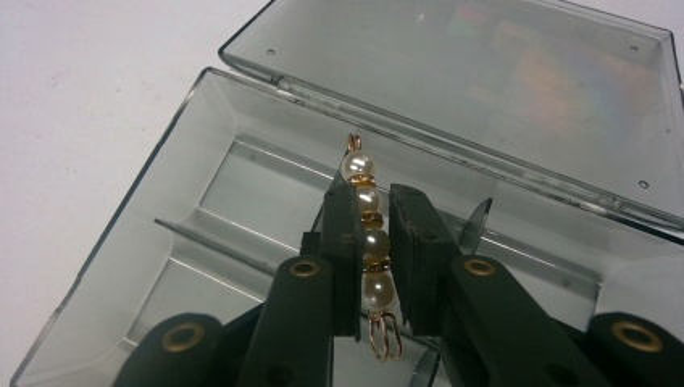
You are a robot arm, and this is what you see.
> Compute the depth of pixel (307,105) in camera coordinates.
approximately 13.1cm
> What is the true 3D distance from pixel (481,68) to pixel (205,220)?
approximately 15.2cm
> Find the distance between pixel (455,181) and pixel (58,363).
approximately 18.3cm
